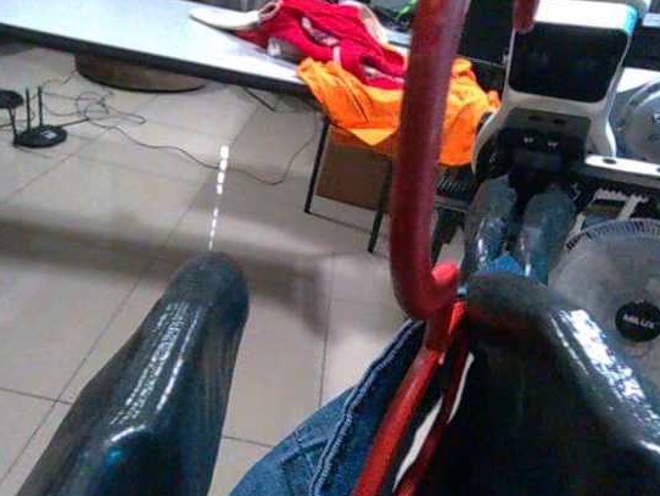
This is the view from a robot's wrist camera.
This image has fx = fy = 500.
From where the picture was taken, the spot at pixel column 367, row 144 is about 880 mm away.
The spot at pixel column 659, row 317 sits 1102 mm from the camera.
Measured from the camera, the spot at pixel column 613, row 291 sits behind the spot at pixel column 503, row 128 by 929 mm.
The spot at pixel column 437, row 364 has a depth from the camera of 96 mm.
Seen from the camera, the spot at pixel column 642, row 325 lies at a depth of 1104 mm.
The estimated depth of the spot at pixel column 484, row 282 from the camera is 97 mm.
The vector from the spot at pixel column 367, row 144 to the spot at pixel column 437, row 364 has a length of 812 mm.
